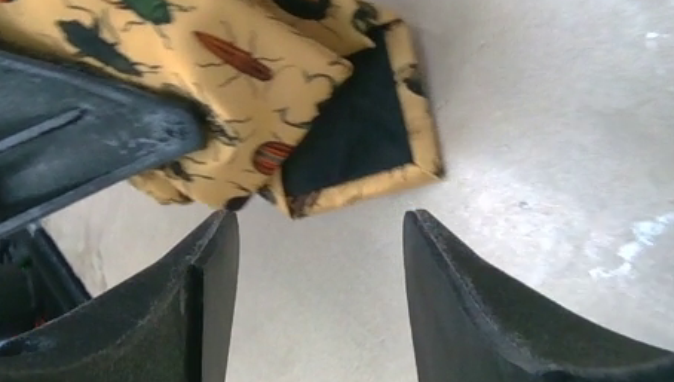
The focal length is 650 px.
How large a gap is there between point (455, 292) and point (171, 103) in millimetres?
114

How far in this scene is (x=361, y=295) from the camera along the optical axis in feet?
0.845

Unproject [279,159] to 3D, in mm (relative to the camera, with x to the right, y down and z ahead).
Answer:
(-18, -10, 199)

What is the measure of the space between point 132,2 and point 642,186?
145 millimetres

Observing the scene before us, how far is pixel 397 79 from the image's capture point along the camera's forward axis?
213 mm

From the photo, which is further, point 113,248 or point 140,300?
point 113,248

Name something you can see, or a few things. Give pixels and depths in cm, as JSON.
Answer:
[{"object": "roll", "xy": [190, 55], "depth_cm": 17.6}]

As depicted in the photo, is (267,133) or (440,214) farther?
(440,214)

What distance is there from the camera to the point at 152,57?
177mm

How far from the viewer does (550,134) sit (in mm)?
189

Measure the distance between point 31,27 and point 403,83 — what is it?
0.114 meters

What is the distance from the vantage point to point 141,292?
0.308 ft

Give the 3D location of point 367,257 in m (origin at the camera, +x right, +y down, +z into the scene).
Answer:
(0.012, 0.026, 0.252)

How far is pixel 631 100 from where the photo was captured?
0.559 feet

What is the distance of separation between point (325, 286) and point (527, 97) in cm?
12.1

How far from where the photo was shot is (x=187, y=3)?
0.171 metres

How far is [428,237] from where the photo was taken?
12.1 cm

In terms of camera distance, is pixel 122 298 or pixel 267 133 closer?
pixel 122 298
